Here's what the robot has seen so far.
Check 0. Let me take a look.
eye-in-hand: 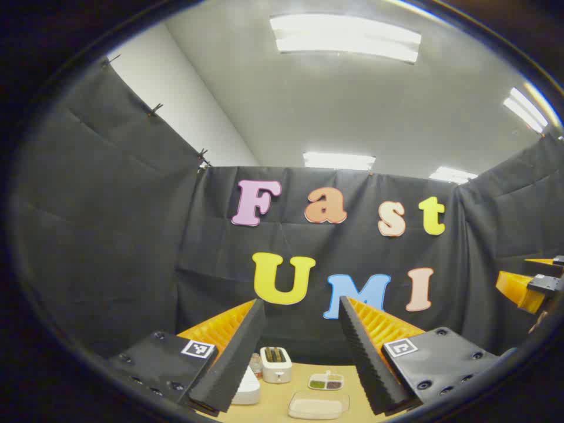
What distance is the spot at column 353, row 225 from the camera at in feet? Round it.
4 feet

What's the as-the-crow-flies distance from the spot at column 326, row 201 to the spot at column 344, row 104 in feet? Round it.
6 feet

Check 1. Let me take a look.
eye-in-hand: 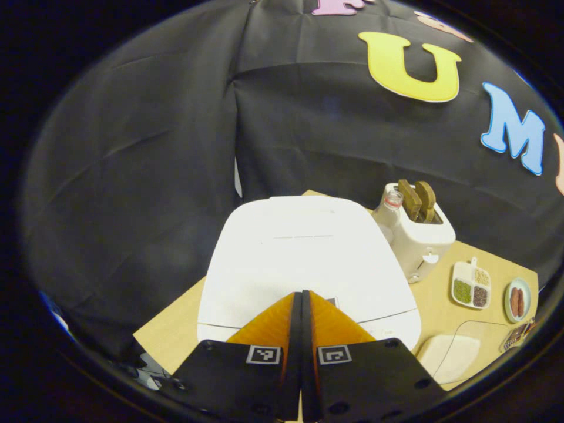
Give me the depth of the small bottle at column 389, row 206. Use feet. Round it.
1 foot

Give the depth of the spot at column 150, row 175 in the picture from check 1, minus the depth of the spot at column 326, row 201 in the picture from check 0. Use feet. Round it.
-2 feet

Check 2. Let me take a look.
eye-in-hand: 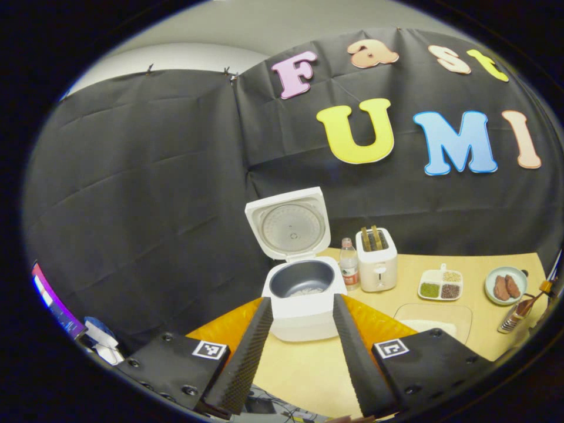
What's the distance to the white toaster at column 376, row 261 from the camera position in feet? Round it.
2 feet

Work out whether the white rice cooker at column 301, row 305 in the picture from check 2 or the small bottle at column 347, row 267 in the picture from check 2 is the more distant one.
The small bottle

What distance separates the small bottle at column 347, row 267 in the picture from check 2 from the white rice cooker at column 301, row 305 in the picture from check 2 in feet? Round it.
1 foot

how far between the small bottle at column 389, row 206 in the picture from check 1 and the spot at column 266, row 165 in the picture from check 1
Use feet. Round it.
2 feet

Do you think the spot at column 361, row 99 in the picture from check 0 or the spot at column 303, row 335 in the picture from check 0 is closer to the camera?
The spot at column 303, row 335 in the picture from check 0

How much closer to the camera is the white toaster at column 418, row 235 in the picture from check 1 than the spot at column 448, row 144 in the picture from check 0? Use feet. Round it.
5 feet

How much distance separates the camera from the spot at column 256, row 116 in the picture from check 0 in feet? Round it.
9 feet

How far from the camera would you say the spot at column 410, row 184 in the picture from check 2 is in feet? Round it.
2 feet

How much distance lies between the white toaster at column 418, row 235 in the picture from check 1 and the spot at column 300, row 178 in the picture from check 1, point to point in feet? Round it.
2 feet

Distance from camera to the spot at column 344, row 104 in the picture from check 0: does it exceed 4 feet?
Yep

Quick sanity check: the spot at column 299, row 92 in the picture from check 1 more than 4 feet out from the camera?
Nope

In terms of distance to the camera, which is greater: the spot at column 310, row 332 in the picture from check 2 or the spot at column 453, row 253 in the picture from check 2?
The spot at column 453, row 253 in the picture from check 2

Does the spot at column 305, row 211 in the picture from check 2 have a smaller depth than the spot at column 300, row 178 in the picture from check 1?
Yep

